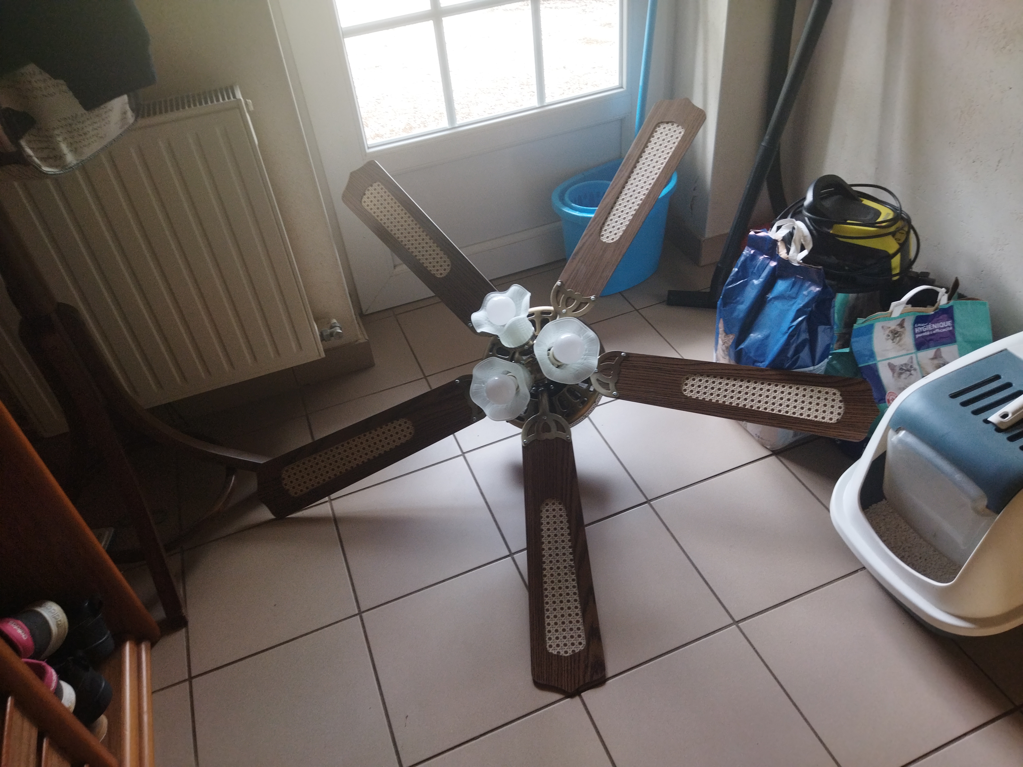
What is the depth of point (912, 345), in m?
1.637
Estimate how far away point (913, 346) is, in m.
1.637
